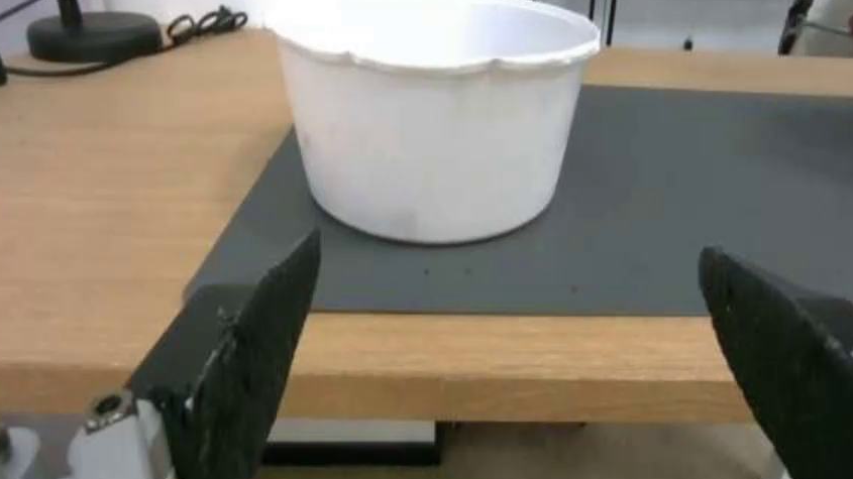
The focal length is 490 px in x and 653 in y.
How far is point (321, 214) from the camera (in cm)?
34.4
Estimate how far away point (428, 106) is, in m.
0.268
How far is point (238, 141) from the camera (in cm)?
44.0
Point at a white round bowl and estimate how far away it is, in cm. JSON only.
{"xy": [431, 97], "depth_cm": 26.5}
